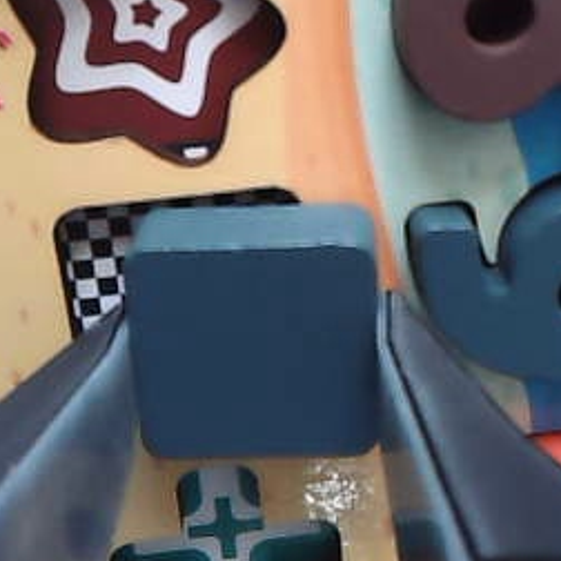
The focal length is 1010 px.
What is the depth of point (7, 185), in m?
0.136
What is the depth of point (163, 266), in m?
0.115
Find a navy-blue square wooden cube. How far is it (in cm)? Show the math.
Location: (250, 310)
Opposite edges: (250, 209), (256, 456)
Apparent size = √((256 − 250)² + (456 − 209)²) = 247 px
Actual size ≈ 3.0 cm
Distance = focal length × actual size / apparent size = 1010 × 3.0 / 247 = 12.3 cm
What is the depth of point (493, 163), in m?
0.140
